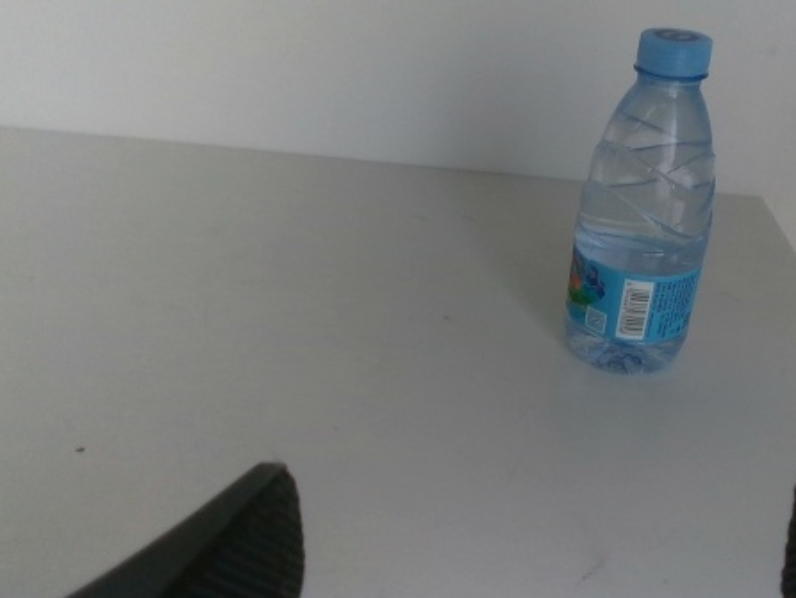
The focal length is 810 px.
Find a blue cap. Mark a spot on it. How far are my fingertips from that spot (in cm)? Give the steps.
Where the fingertips would meet: at (551, 515), depth ≈ 11.9 cm
Blue cap: at (675, 50), depth ≈ 34.6 cm
Ahead = object depth - fingertip depth = 34.6 - 11.9 = 22.7 cm
Right of the fingertips ≈ 6.6 cm
Down from the fingertips ≈ -13.8 cm
Distance = √(ahead² + right² + down²) = √(22.7² + 6.6² + (-13.8)²) = 27.4 cm
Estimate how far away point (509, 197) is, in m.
0.60
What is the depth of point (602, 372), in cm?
42.4
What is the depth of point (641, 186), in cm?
37.3
